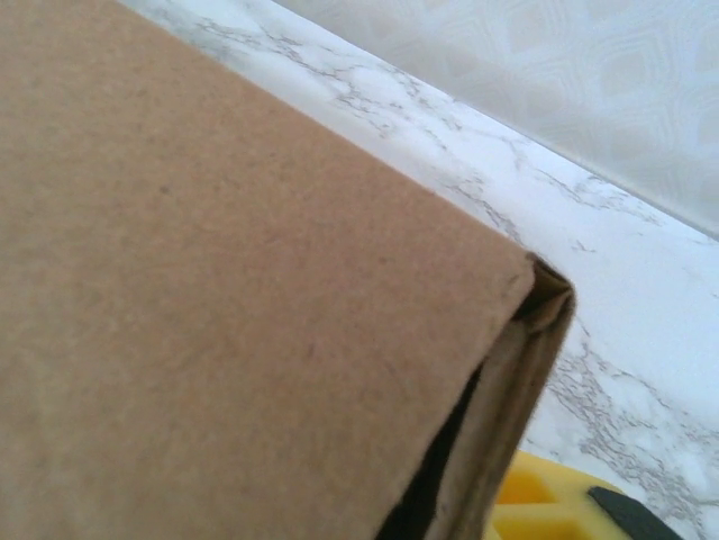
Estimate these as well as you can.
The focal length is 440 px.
How much approach distance remains between the fingertips and the marble? [m] Digits only. 0.10
How far across, left or right, is the marble from the jaws? [m] right by 0.13
